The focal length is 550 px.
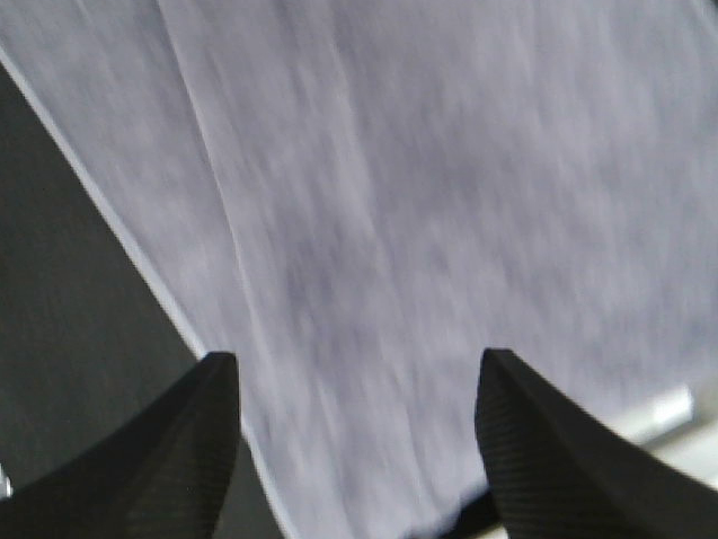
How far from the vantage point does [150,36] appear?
27.5 cm

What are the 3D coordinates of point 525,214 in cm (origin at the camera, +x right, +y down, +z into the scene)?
(8.5, -2.8, 28.2)

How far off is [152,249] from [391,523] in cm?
18.1

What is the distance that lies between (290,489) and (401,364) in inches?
3.26

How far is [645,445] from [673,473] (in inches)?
9.60

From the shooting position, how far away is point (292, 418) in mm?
283

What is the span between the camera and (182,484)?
0.087 metres

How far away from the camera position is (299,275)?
28.1 cm

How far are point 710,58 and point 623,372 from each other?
0.165m

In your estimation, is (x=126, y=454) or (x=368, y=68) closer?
(x=126, y=454)

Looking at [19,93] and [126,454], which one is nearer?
[126,454]

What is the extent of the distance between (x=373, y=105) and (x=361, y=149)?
2.3cm

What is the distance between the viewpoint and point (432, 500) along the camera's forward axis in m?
0.285

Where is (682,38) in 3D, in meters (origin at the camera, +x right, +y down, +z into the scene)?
(0.163, -0.116, 0.279)

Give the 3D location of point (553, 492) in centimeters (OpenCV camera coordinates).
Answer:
(2.9, 3.3, 8.4)

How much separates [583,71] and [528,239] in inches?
3.51

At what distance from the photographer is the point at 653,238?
284mm

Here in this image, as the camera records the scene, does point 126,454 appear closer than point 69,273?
Yes

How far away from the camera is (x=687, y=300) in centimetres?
28.6

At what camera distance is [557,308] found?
0.284 meters

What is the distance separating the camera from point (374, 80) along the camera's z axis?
0.914ft
